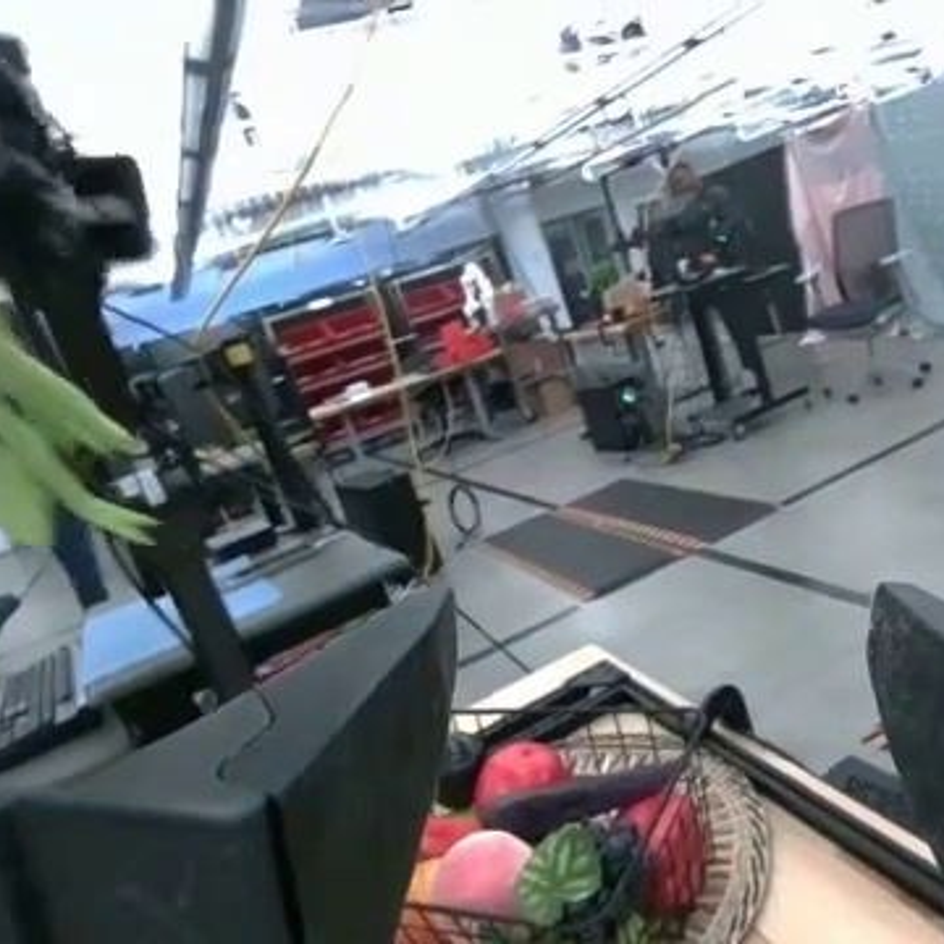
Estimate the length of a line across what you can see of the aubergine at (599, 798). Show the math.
True span ≈ 15.3 cm
Opposite edges: (487, 828), (674, 779)
Apparent span = √((674 - 487)² + (828 - 779)²) = 193 px
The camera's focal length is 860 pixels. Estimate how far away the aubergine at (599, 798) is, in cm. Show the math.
Depth = focal length · true span / apparent span = 860 · 15.3 / 193 = 68.2 cm
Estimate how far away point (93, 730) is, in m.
1.257
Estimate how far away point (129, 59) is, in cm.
371.8
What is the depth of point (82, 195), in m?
0.475
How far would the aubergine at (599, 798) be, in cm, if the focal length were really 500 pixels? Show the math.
Depth = focal length · true span / apparent span = 500 · 15.3 / 193 = 39.6 cm
